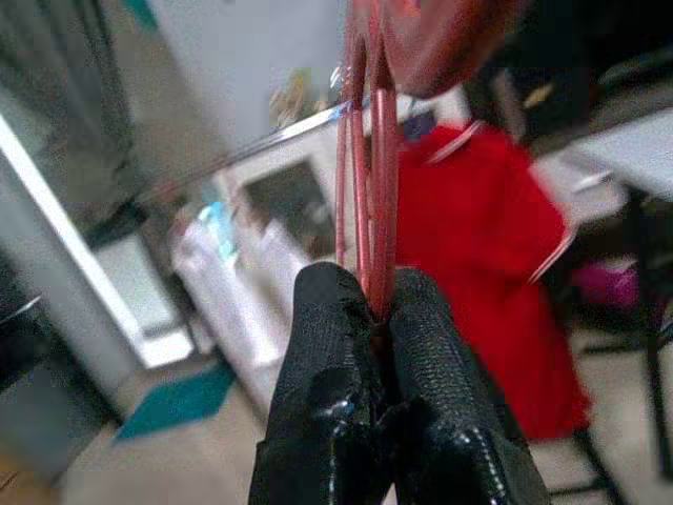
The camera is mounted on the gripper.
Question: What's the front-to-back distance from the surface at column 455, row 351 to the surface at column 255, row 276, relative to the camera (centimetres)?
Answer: 70 centimeters

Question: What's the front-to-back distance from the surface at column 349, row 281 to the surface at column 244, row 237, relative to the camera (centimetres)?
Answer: 72 centimeters

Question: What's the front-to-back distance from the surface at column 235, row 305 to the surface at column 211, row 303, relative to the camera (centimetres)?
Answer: 13 centimeters

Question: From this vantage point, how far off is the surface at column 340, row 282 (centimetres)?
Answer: 8 centimeters

